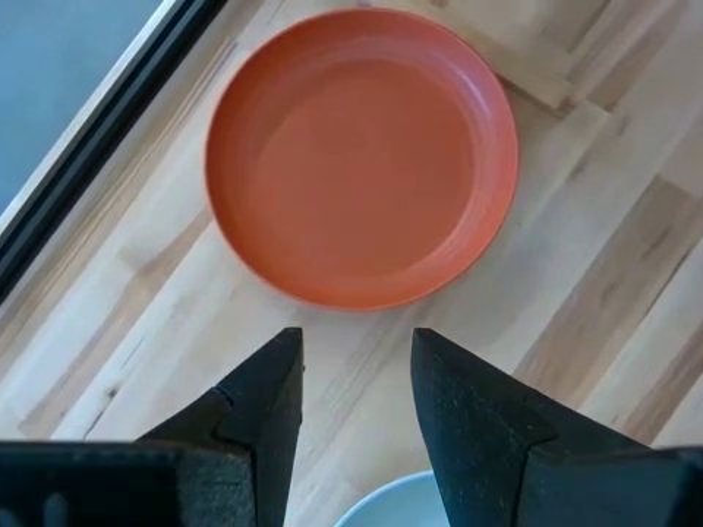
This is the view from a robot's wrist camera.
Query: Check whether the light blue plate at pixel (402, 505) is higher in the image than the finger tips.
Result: No.
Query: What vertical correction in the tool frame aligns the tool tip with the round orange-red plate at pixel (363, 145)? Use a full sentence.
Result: The up/down offset of the round orange-red plate at pixel (363, 145) from the tool axis, in the tool frame, is 2.3 centimetres up.
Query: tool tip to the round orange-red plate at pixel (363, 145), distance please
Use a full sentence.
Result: Measured from the fingertips, the round orange-red plate at pixel (363, 145) is 23.8 centimetres away.
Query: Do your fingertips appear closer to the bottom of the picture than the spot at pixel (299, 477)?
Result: No.
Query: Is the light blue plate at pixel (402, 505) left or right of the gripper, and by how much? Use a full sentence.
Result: Measured sideways from the fingers, the position of the light blue plate at pixel (402, 505) is 4.0 centimetres right.
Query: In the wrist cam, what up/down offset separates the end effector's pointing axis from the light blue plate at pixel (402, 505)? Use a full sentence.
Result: Looking through the wrist camera, the vertical separation between the gripper's forward line and the light blue plate at pixel (402, 505) is 17.8 centimetres down.
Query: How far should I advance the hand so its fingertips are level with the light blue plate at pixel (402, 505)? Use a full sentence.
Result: Along where the gripper points, the separation between its tips and the light blue plate at pixel (402, 505) is 12.4 centimetres.
